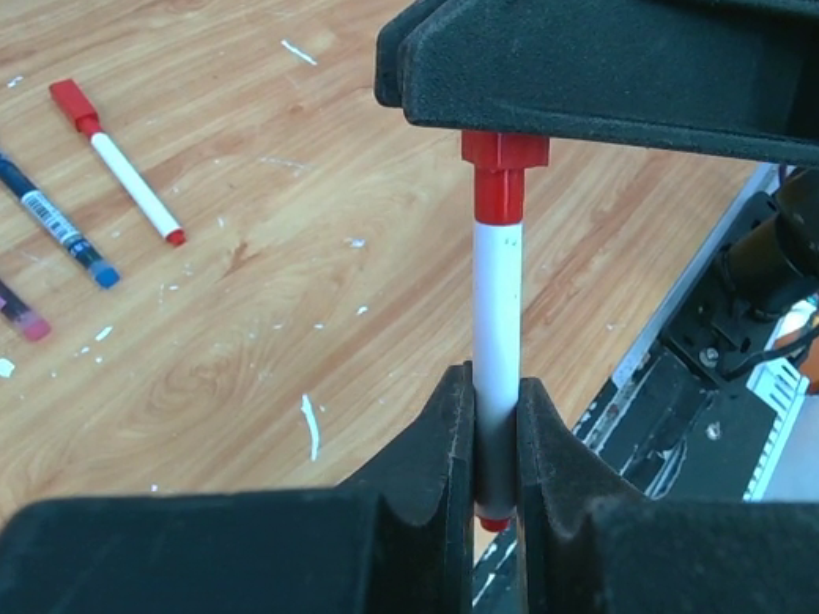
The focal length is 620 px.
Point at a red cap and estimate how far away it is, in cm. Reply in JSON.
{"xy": [66, 93], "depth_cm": 31.8}
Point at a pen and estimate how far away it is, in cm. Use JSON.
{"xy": [35, 200], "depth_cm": 29.3}
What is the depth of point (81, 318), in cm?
29.0
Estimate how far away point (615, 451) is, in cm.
37.6
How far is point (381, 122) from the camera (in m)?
0.407
